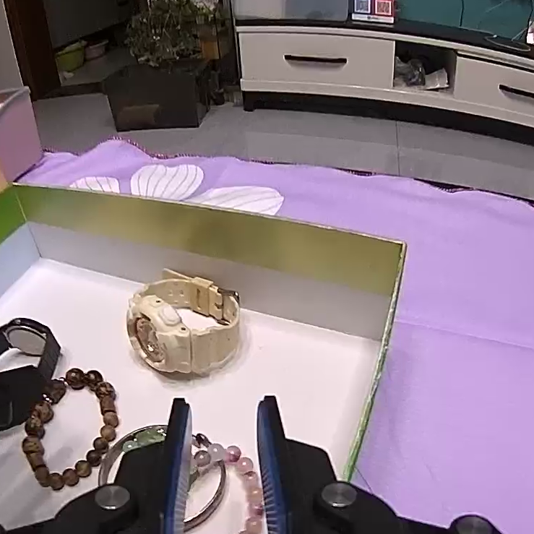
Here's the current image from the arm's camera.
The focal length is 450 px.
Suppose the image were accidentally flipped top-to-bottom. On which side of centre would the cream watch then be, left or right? Left.
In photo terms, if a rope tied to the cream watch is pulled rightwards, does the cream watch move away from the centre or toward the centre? Toward the centre.
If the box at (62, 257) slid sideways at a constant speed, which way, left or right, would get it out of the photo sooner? Left.
